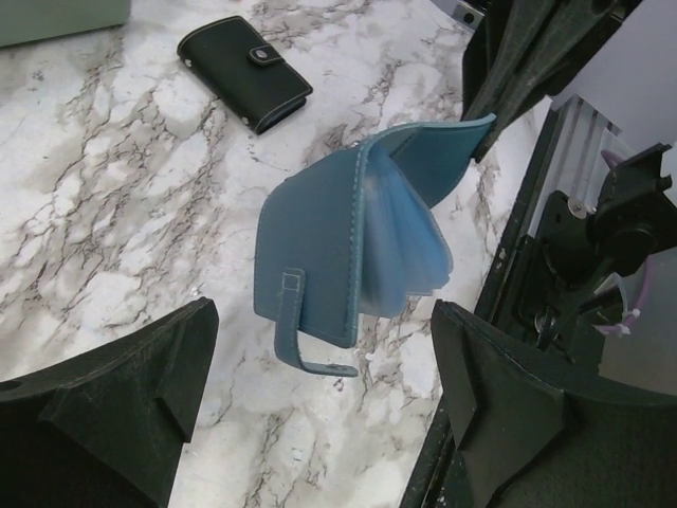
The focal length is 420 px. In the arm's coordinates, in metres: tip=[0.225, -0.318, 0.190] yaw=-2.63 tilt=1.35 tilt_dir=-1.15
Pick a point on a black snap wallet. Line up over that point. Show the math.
Black snap wallet: at (226, 53)
Where the gripper would land: (321, 313)
Offset right in the image ≈ -0.051 m
Offset up in the image ≈ 0.282 m
Image right, in the arm's axes = (cos(yaw), sin(yaw)) = (cos(-2.63), sin(-2.63)) = (-0.872, -0.490)
Image up, in the arm's axes = (-sin(yaw), cos(yaw)) = (0.490, -0.872)
Move = offset right * image right + offset up * image up = -0.051 * (-0.872, -0.490) + 0.282 * (0.490, -0.872) = (0.183, -0.221) m
Target = tip + move = (0.225, -0.318) + (0.183, -0.221) = (0.408, -0.539) m
Distance to move = sqrt(0.183^2 + (-0.221)^2) = 0.287 m
Lined up already (within 0.02 m)? 0.287 >= 0.02, so no
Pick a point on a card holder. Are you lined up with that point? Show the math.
Card holder: at (351, 242)
Where the gripper would land: (321, 313)
Offset right in the image ≈ 0.005 m
Offset up in the image ≈ 0.021 m
Image right, in the arm's axes = (cos(yaw), sin(yaw)) = (cos(-2.63), sin(-2.63)) = (-0.872, -0.490)
Image up, in the arm's axes = (-sin(yaw), cos(yaw)) = (0.490, -0.872)
Move = offset right * image right + offset up * image up = 0.005 * (-0.872, -0.490) + 0.021 * (0.490, -0.872) = (0.006, -0.021) m
Target = tip + move = (0.225, -0.318) + (0.006, -0.021) = (0.231, -0.339) m
Distance to move = sqrt(0.006^2 + (-0.021)^2) = 0.022 m
Lined up (within 0.02 m)? 0.022 >= 0.02, so no
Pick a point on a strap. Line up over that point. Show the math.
Strap: at (288, 351)
Where the gripper would land: (321, 313)
Offset right in the image ≈ -0.005 m
Offset up in the image ≈ -0.010 m
Image right, in the arm's axes = (cos(yaw), sin(yaw)) = (cos(-2.63), sin(-2.63)) = (-0.872, -0.490)
Image up, in the arm's axes = (-sin(yaw), cos(yaw)) = (0.490, -0.872)
Move = offset right * image right + offset up * image up = -0.005 * (-0.872, -0.490) + (-0.010) * (0.490, -0.872) = (-0.001, 0.011) m
Target = tip + move = (0.225, -0.318) + (-0.001, 0.011) = (0.224, -0.307) m
Distance to move = sqrt((-0.001)^2 + 0.011^2) = 0.011 m
Lined up already (within 0.02 m)? 0.011 < 0.02, so yes
